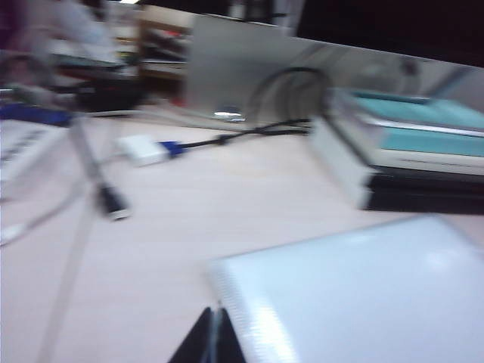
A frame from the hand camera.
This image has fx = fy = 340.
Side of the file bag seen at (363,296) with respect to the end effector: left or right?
right
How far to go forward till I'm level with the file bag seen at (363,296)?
around 164 mm
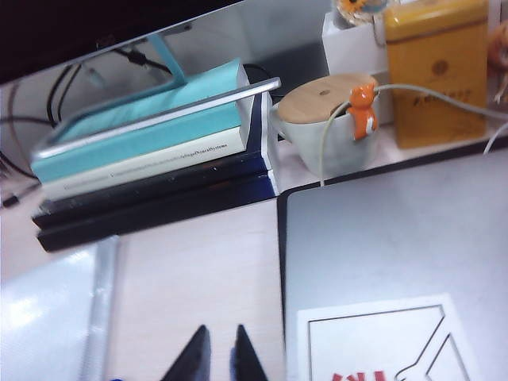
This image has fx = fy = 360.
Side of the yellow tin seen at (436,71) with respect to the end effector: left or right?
right
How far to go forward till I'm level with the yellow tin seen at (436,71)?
around 283 mm
